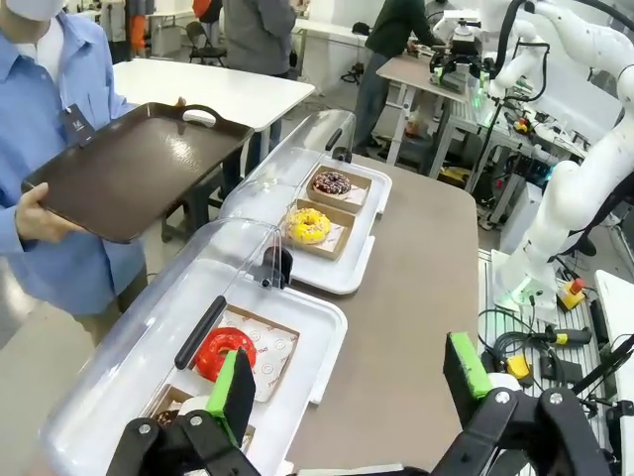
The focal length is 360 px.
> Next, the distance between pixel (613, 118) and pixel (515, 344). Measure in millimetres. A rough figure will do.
around 1959mm
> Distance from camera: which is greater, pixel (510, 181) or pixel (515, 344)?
pixel (510, 181)
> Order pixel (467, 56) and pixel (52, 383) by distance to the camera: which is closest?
pixel (467, 56)
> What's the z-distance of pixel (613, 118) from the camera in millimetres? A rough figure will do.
around 1638mm
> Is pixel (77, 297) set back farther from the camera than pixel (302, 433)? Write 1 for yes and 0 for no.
1
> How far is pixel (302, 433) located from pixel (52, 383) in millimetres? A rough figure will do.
around 1353mm
